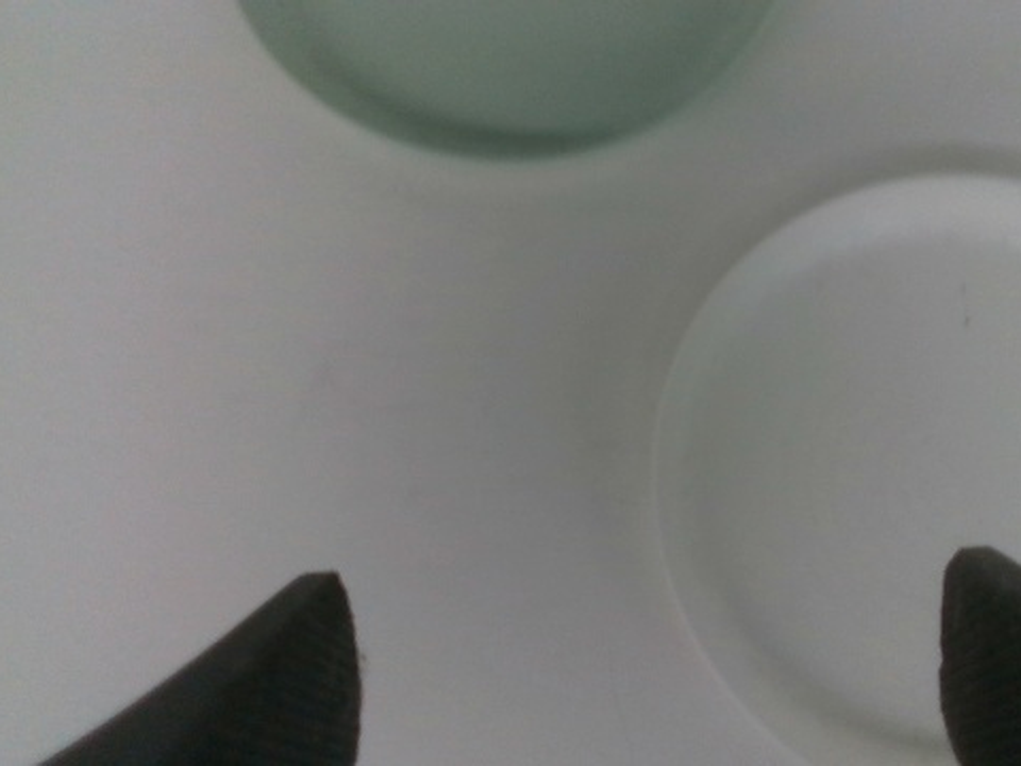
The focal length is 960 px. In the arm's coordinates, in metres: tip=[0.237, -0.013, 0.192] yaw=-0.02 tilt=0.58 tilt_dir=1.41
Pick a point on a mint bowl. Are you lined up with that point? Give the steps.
Mint bowl: pixel (503, 62)
Spot straight below the gripper: (595, 609)
Error right in the image: about -0.027 m
Error up in the image: about 0.180 m
Image right, in the arm's axes = (cos(yaw), sin(yaw)) = (cos(-0.02), sin(-0.02)) = (1.000, -0.020)
Image up, in the arm's axes = (-sin(yaw), cos(yaw)) = (0.020, 1.000)
Move = error right * image right + error up * image up = -0.027 * (1.000, -0.020) + 0.180 * (0.020, 1.000) = (-0.023, 0.181) m
Target = tip + move = (0.237, -0.013) + (-0.023, 0.181) = (0.214, 0.168) m
Length of the move = sqrt((-0.023)^2 + 0.181^2) = 0.182 m
Lined up (within 0.02 m)? 0.182 >= 0.02, so no
